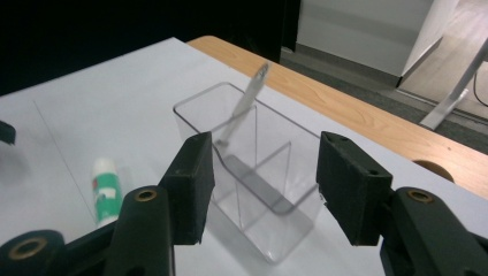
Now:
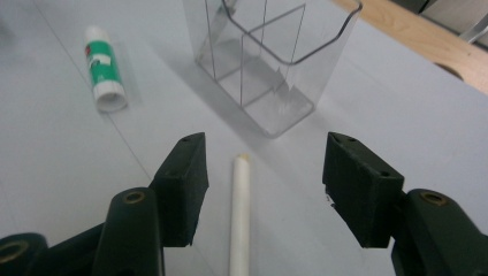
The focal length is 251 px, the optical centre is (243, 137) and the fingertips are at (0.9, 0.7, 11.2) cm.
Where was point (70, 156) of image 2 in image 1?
out of view
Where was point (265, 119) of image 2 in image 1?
[266, 243]
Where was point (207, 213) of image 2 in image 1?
out of view
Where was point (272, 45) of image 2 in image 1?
[265, 177]
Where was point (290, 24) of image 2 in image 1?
[279, 162]
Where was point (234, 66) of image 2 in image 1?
[230, 186]
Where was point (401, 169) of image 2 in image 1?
out of view
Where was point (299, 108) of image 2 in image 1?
[300, 229]
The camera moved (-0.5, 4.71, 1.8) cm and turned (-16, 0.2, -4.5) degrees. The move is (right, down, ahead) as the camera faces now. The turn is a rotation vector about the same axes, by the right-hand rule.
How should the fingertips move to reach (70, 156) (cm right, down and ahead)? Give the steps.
Same point in image 1: out of view, so can't triangulate
Depth ~ 20.5 cm
Right of the camera ~ -14.3 cm
Down from the camera ~ 1.6 cm
Offset = (right, down, depth) - fingertips = (-14.3, 1.6, 20.5) - (0.9, 0.7, 11.2) = (-15.2, 0.9, 9.3) cm
If I closed now, would that point be between the fingertips? no
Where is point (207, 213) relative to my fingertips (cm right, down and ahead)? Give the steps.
Same point in image 1: out of view, so can't triangulate
Depth ~ 18.5 cm
Right of the camera = (x - centre x) * depth / focal length = (207 - 243) * 18.5 / 251 = -2.7 cm
Down from the camera = (y - centre y) * depth / focal length = (213 - 137) * 18.5 / 251 = 5.6 cm
Offset = (right, down, depth) - fingertips = (-2.7, 5.6, 18.5) - (0.9, 0.7, 11.2) = (-3.6, 4.9, 7.3) cm
If I closed now, would that point be between the fingertips? no
